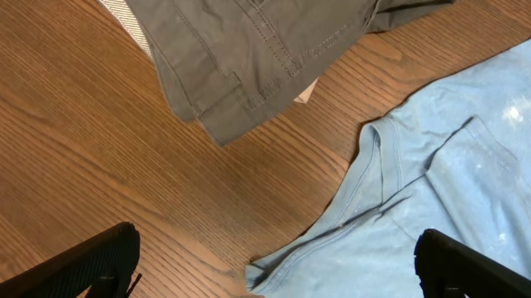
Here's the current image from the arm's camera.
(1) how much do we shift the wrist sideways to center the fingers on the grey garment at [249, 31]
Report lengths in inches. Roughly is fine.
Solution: left by 1 in
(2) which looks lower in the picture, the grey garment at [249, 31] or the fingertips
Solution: the fingertips
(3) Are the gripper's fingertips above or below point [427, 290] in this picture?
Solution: above
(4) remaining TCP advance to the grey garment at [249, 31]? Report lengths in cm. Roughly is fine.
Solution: 18 cm
